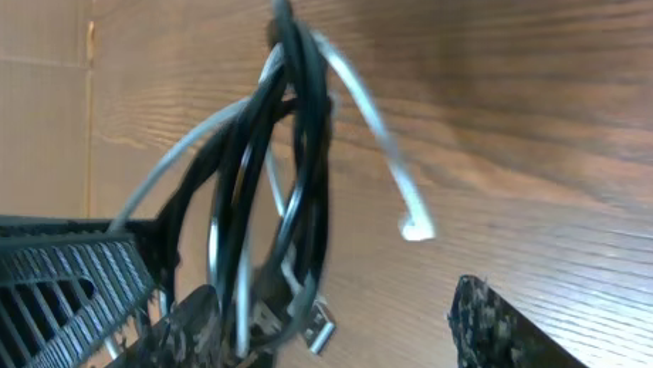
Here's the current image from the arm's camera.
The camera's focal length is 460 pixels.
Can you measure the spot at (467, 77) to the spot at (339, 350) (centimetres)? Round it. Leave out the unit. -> 21
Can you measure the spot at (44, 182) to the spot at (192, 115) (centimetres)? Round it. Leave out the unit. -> 45
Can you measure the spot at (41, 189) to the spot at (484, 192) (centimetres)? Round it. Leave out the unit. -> 80
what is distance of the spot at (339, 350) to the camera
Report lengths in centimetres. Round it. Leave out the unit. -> 34
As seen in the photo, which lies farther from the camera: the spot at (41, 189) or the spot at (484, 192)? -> spot at (41, 189)
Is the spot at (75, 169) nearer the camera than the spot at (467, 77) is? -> No.
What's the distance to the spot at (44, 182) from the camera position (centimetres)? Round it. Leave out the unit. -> 80
